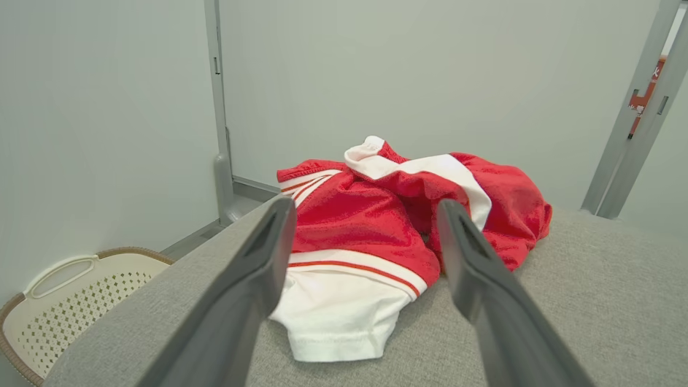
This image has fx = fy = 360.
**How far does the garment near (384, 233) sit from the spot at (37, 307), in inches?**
Best guess: 25.0in.

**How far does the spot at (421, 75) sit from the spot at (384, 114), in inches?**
Best guess: 5.1in.

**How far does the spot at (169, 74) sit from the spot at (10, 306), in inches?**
Best guess: 18.4in.

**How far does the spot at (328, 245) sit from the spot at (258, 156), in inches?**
Best guess: 33.5in.

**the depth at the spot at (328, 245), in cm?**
I'd say 31.1cm.

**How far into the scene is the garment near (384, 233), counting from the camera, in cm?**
Looks like 29.2cm.

